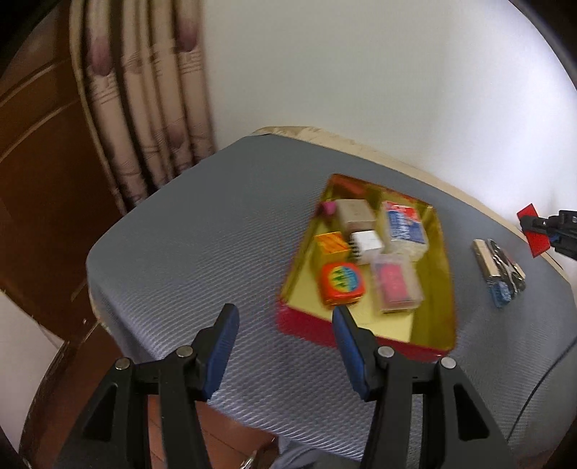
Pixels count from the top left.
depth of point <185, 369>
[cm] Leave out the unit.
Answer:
6.4
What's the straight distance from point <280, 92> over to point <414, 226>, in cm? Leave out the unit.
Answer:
53.6
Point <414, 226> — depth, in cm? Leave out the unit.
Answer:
29.0
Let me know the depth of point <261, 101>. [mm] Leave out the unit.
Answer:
590
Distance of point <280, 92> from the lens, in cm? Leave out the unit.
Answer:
54.5
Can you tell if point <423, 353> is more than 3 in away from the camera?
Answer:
Yes.
